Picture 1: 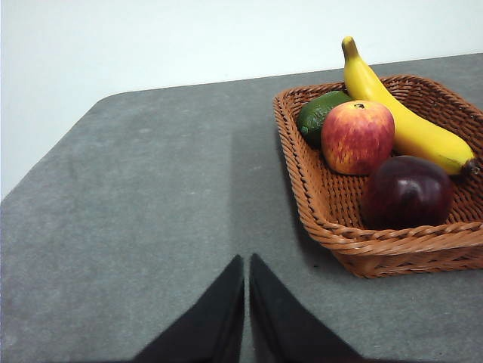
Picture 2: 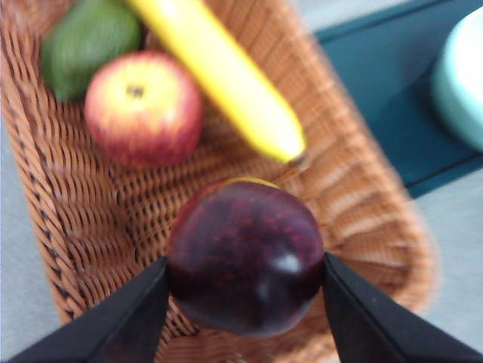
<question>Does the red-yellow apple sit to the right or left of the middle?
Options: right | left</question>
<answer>left</answer>
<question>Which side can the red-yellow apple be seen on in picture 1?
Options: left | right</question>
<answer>right</answer>
